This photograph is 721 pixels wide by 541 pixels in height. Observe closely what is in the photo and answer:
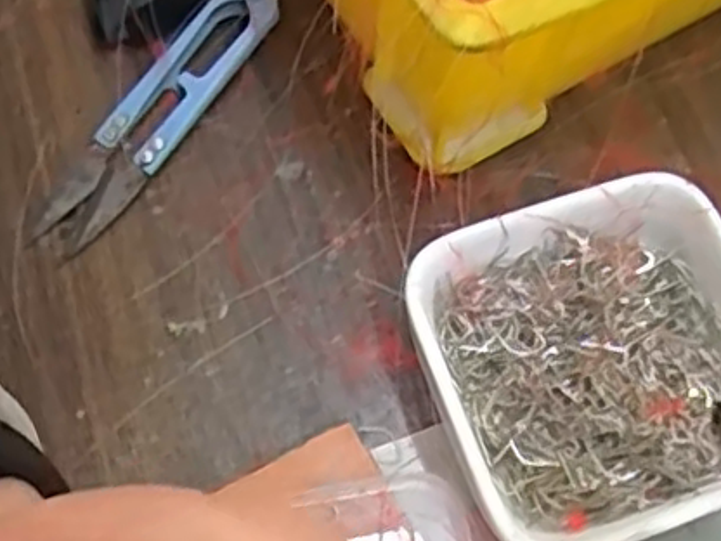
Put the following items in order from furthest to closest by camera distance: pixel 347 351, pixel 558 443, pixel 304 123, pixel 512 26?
pixel 304 123 > pixel 347 351 > pixel 558 443 > pixel 512 26

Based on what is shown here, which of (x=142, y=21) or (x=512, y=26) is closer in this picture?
(x=512, y=26)

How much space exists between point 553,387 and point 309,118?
4.22 inches

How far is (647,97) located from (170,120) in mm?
140

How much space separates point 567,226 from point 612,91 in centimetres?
6.4

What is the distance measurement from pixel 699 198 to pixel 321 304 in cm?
10.1

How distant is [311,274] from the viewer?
266mm

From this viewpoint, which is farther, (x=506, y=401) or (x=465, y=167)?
(x=465, y=167)

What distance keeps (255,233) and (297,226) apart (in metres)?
0.012

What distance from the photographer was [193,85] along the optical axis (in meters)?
0.282

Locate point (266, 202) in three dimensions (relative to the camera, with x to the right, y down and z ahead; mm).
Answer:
(-27, -19, 275)

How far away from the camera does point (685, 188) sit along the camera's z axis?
0.240 metres

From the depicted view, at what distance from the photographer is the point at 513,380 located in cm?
23.9

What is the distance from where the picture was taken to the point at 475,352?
242 mm

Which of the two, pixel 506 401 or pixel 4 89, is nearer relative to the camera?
pixel 506 401

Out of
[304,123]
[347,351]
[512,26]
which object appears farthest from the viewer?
[304,123]

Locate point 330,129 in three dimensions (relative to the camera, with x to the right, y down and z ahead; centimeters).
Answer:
(-0.9, -4.1, 28.3)

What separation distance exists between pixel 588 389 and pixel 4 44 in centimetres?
19.7

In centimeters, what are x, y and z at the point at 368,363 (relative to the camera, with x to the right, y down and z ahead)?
(0.2, 2.5, 25.6)

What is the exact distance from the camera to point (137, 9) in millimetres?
277

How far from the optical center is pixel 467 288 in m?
0.249

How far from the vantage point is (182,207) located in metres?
0.274

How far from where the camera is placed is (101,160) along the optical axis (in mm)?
275
